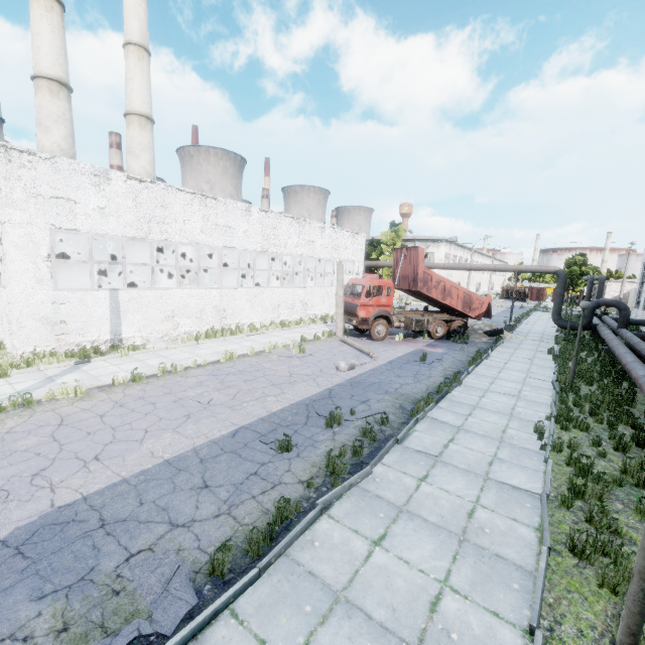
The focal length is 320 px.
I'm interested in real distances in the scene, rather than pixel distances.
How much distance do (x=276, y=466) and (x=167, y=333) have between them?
13.0 m

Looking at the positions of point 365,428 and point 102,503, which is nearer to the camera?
point 102,503

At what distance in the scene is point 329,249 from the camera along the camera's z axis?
2777 centimetres

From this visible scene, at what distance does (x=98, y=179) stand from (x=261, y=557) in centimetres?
1583

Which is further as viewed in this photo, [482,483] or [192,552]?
[482,483]

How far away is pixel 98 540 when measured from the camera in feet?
15.5

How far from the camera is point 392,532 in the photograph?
5172 mm

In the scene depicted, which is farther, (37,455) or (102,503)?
(37,455)

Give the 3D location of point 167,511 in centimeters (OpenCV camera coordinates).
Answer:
(-257, 314, 537)

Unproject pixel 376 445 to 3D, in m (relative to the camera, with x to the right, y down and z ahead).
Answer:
(1.30, 2.97, 7.76)

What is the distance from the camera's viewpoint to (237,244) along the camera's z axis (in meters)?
20.0

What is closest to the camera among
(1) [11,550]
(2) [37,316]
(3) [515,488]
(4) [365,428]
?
(1) [11,550]

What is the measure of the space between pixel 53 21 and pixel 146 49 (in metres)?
7.50

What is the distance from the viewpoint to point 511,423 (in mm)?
9352

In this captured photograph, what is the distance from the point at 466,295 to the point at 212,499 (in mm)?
19717

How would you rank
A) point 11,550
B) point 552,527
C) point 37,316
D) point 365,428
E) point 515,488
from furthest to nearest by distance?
1. point 37,316
2. point 365,428
3. point 515,488
4. point 552,527
5. point 11,550

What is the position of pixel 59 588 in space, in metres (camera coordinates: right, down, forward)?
(-3.28, 3.32, 4.03)

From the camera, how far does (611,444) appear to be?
841cm

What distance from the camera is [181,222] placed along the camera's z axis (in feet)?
55.8

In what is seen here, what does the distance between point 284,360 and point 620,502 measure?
11.4 metres

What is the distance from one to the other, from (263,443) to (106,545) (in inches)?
135

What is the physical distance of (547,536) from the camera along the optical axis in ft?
16.6

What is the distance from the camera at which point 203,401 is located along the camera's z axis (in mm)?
9664
